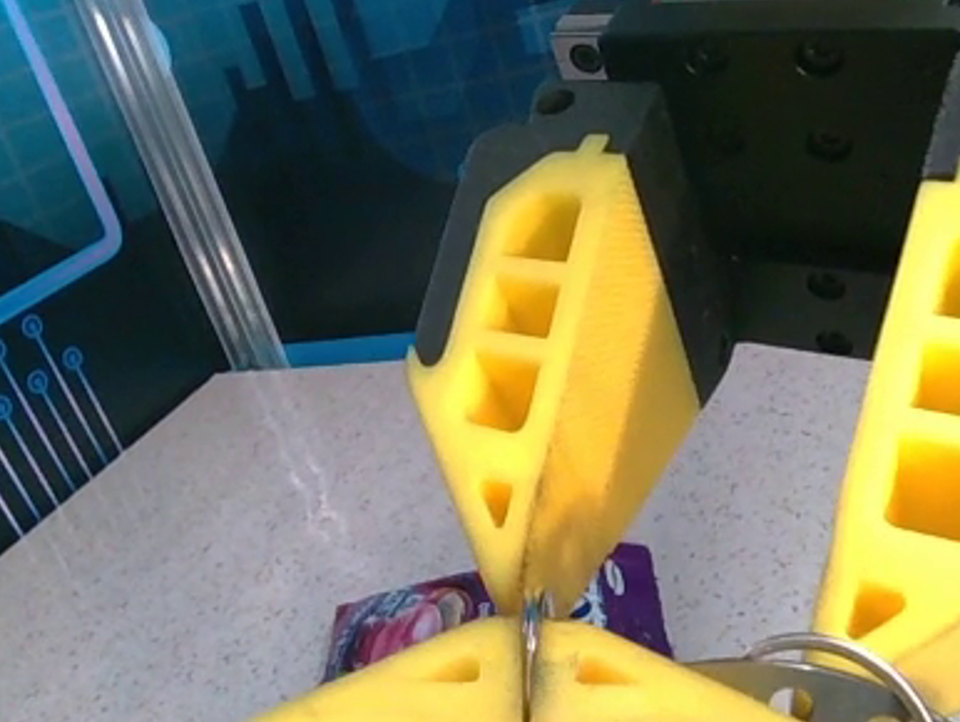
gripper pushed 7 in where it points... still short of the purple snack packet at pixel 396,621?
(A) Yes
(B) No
A
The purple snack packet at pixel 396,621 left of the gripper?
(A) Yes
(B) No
A
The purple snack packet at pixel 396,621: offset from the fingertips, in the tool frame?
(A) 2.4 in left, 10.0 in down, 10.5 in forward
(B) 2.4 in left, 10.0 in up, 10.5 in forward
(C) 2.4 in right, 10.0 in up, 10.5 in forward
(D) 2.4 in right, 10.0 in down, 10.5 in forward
A
